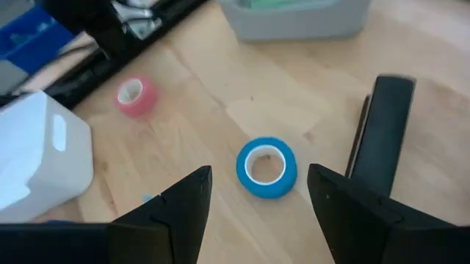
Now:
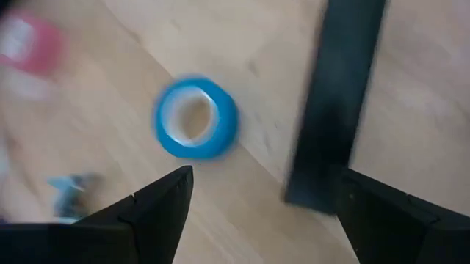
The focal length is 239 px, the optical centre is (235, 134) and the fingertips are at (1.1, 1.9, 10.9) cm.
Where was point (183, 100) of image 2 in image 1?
[260, 151]
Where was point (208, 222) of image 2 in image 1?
[265, 247]
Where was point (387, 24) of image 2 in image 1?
[410, 118]
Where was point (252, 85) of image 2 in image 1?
[309, 150]
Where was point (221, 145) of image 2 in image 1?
[285, 188]
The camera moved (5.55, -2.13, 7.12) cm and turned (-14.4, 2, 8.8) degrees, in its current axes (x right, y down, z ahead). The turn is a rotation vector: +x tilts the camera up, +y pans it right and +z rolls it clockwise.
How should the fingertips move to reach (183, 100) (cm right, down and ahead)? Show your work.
Match in image 1: (260, 151)
Lens distortion: small
Corrected for the turn = (260, 151) rotated by (14.4, -2, -8.8) degrees = (250, 87)
Shift in x = 250 − 183 = 67 px
Pixels from centre = 250 − 235 = 15 px
Depth = (focal length × move right − pixels from centre × move ahead) ÷ shift = (239 × 5.55 − 15 × 7.12) ÷ 67 = (1326.45 − 106.8) ÷ 67 = 1219.65 ÷ 67 = 18.2 cm
Right of the camera = (x − centre x) × depth ÷ focal length = (183 − 235) × 18.2 ÷ 239 = -4.0 cm
Down from the camera = (y − centre y) × depth ÷ focal length = (100 − 134) × 18.2 ÷ 239 = -2.6 cm
Offset = (right, down, depth) − fingertips = (-4.0, -2.6, 18.2) − (1.1, 1.9, 10.9) = (-5.1, -4.5, 7.3) cm
Between the fingers? no
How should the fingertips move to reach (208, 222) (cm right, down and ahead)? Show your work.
Match in image 1: (265, 247)
Lens distortion: small
Corrected for the turn = (265, 247) rotated by (14.4, -2, -8.8) degrees = (266, 175)
Shift in x = 266 − 208 = 58 px
Pixels from centre = 266 − 235 = 31 px
Depth = (focal length × move right − pixels from centre × move ahead) ÷ shift = (239 × 5.55 − 31 × 7.12) ÷ 58 = (1326.45 − 220.72) ÷ 58 = 1105.73 ÷ 58 = 19.1 cm
Right of the camera = (x − centre x) × depth ÷ focal length = (208 − 235) × 19.1 ÷ 239 = -2.2 cm
Down from the camera = (y − centre y) × depth ÷ focal length = (222 − 134) × 19.1 ÷ 239 = 7.0 cm
Offset = (right, down, depth) − fingertips = (-2.2, 7.0, 19.1) − (1.1, 1.9, 10.9) = (-3.3, 5.1, 8.2) cm
Between the fingers? no
